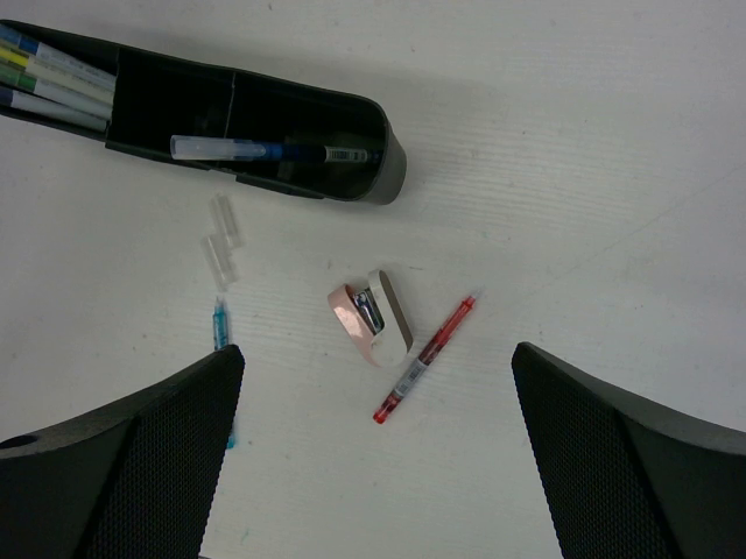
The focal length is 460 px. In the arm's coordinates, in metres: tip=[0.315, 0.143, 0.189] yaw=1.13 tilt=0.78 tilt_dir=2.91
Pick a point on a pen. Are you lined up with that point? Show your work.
Pen: at (426, 358)
Spot straight below the gripper: (432, 283)
Offset right in the image ≈ -0.003 m
Offset up in the image ≈ -0.053 m
Image right, in the arm's axes = (cos(yaw), sin(yaw)) = (cos(1.13), sin(1.13)) = (0.427, 0.904)
Image up, in the arm's axes = (-sin(yaw), cos(yaw)) = (-0.904, 0.427)
Move = offset right · image right + offset up · image up = -0.003 · (0.427, 0.904) + (-0.053) · (-0.904, 0.427) = (0.047, -0.025) m
New position = tip + move = (0.315, 0.143) + (0.047, -0.025) = (0.362, 0.118) m
Length of the move = √(0.047² + (-0.025)²) = 0.053 m
Lined up (within 0.02 m)? 0.053 ≥ 0.02, so no
